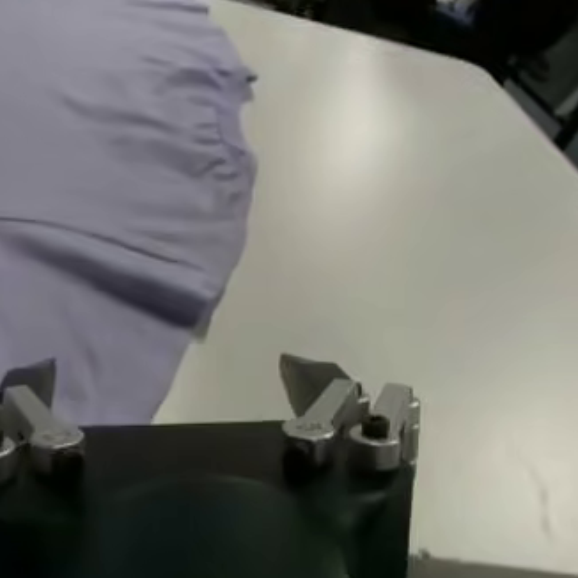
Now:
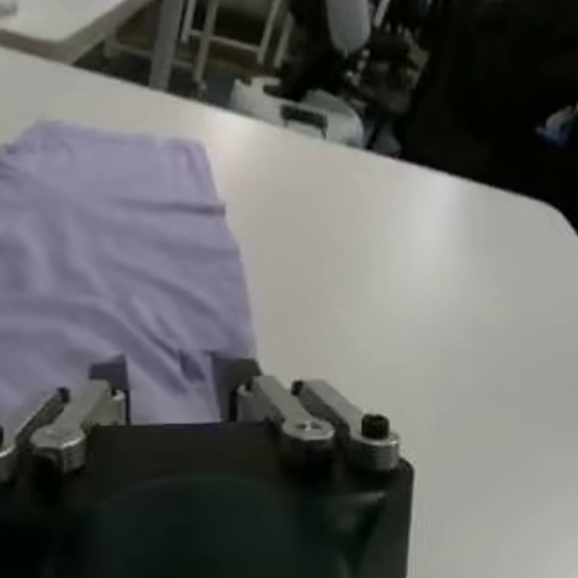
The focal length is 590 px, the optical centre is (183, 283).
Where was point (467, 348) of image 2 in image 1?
[432, 169]
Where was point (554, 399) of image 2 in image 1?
[510, 204]
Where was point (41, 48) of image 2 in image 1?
out of view
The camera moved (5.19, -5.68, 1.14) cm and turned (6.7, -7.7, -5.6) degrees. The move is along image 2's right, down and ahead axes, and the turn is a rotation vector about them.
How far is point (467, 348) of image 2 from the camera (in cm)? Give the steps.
Match in image 1: (432, 169)
Lens distortion: small
Corrected for the turn = (432, 169) rotated by (-6.7, 7.7, 5.6) degrees = (535, 264)
Disparity in y = 264 - 348 = -84 px
Pixels from centre = 264 - 283 = -19 px
Depth = (focal length * move down - pixels from centre * move ahead) / disparity = (590 * (-5.68) - (-19) * 1.14) / (-84) = (-3351.2 - (-21.66)) / (-84) = -3329.54 / (-84) = 39.6 cm
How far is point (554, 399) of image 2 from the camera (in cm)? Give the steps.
Match in image 1: (510, 204)
Lens distortion: small
Corrected for the turn = (510, 204) rotated by (-6.7, 7.7, 5.6) degrees = (624, 308)
Disparity in y = 308 - 399 = -91 px
Pixels from centre = 308 - 283 = 25 px
Depth = (focal length * move down - pixels from centre * move ahead) / disparity = (590 * (-5.68) - 25 * 1.14) / (-91) = (-3351.2 - 28.5) / (-91) = -3379.7 / (-91) = 37.1 cm
